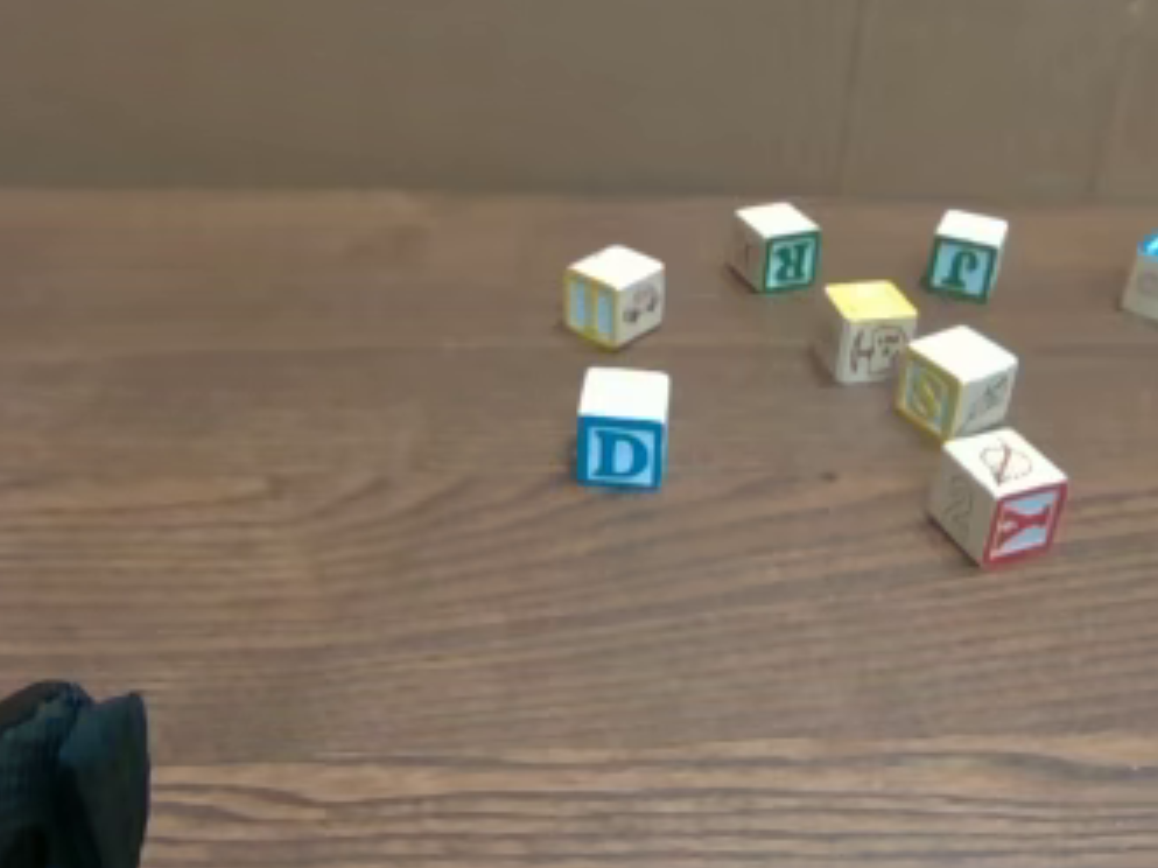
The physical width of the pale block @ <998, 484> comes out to 0.046 m.
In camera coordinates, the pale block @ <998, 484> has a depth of 0.358 m.
